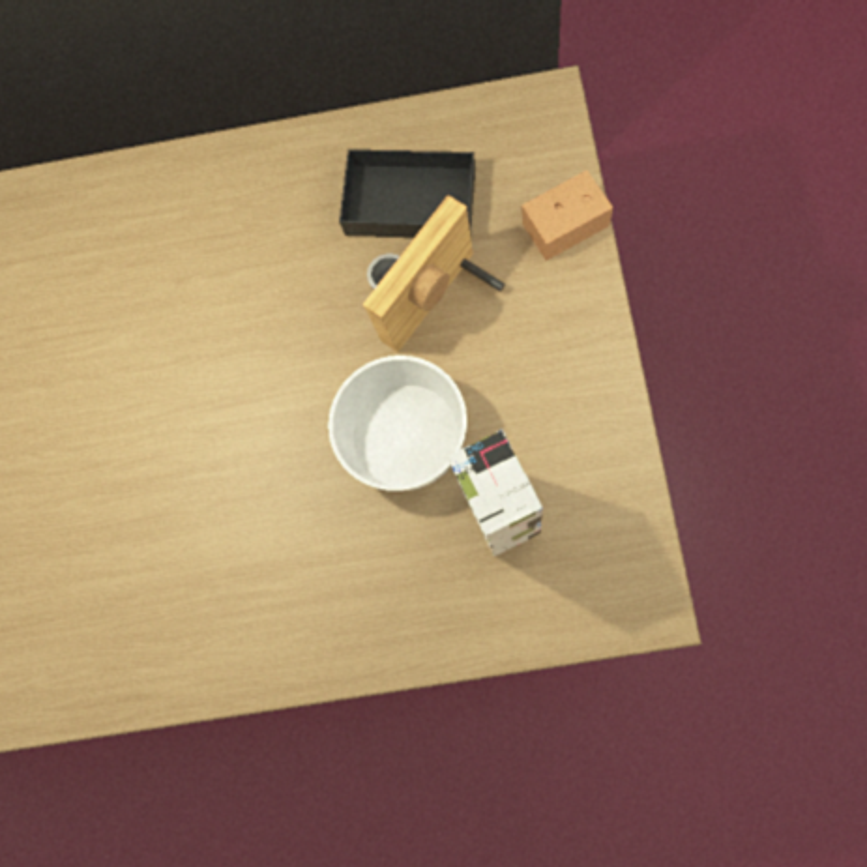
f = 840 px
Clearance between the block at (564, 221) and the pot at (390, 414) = 22 cm
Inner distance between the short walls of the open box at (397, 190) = 17 cm
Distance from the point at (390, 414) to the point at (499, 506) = 29 cm
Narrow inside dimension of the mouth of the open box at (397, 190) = 10 cm
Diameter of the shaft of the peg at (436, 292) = 5 cm
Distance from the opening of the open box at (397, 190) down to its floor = 4 cm
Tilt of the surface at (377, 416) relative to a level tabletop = 0 degrees
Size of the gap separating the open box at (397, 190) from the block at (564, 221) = 7 cm
